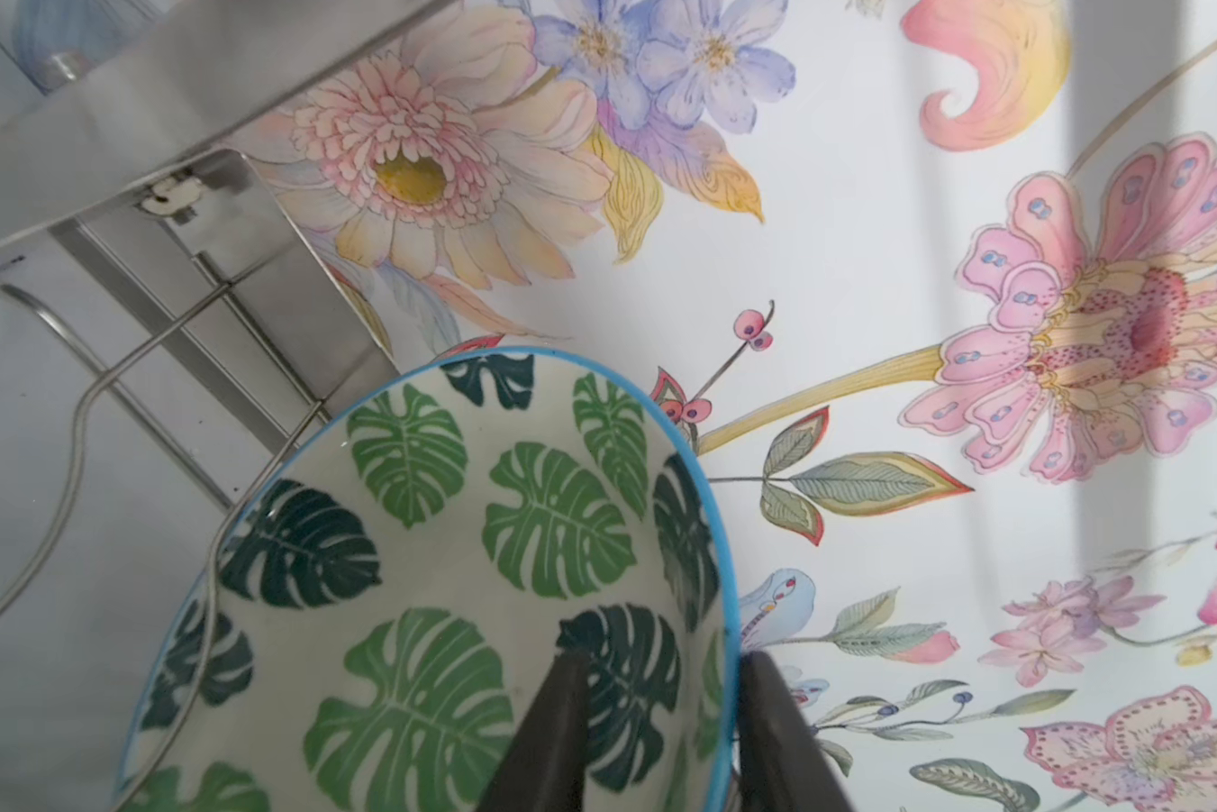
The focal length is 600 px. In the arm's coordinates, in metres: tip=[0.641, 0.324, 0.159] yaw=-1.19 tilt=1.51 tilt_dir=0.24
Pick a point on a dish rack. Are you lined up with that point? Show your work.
Dish rack: at (107, 172)
Where the gripper would land if it went straight down: (652, 683)
Gap right in the picture ≈ -0.092 m
Gap up in the picture ≈ 0.071 m
Picture right, in the arm's axes = (cos(yaw), sin(yaw)) = (cos(-1.19), sin(-1.19)) = (0.372, -0.928)
Picture up, in the arm's axes = (-sin(yaw), cos(yaw)) = (0.928, 0.372)
Move = gap right × picture right + gap up × picture up = -0.092 × (0.372, -0.928) + 0.071 × (0.928, 0.372) = (0.032, 0.112) m
Target = tip + move = (0.641, 0.324) + (0.032, 0.112) = (0.673, 0.436) m
Length of the move = √(0.032² + 0.112²) = 0.116 m
Lined up (within 0.02 m)? 0.116 ≥ 0.02, so no
